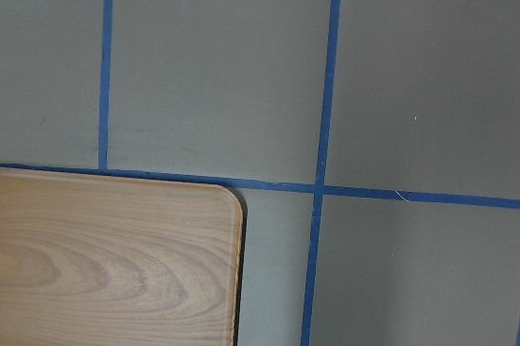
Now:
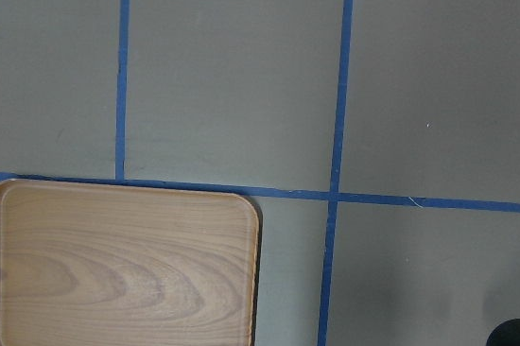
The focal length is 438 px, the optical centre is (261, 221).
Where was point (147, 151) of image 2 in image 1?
[131, 141]
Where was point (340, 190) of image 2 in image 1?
[326, 183]
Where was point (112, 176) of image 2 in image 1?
[95, 166]
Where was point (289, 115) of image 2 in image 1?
[275, 106]
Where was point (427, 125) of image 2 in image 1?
[415, 118]
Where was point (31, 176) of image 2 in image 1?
[13, 165]
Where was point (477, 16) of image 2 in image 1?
[467, 8]
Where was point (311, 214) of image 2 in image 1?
[296, 206]
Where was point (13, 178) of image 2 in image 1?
out of view
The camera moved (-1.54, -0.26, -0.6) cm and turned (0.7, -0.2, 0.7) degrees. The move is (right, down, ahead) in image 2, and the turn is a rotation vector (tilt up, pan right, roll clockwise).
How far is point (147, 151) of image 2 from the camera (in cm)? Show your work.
In image 1: (131, 141)
Lens distortion: small
Corrected for the turn = (131, 141) rotated by (-0.7, 0.2, -0.7) degrees = (132, 148)
Parallax in x = 132 − 147 = -15 px
Pixels from centre = 132 − 261 = -129 px
Depth = (focal length × move right − pixels from centre × move ahead) ÷ parallax = (438 × (-1.54) − (-129) × (-0.6)) ÷ (-15) = (-674.52 − 77.4) ÷ (-15) = -751.92 ÷ (-15) = 50.1 cm
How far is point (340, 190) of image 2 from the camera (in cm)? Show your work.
In image 1: (326, 183)
Lens distortion: small
Corrected for the turn = (326, 183) rotated by (-0.7, 0.2, -0.7) degrees = (327, 188)
Parallax in x = 327 − 340 = -13 px
Pixels from centre = 327 − 261 = 66 px
Depth = (focal length × move right − pixels from centre × move ahead) ÷ parallax = (438 × (-1.54) − 66 × (-0.6)) ÷ (-13) = (-674.52 − (-39.6)) ÷ (-13) = -634.92 ÷ (-13) = 48.8 cm
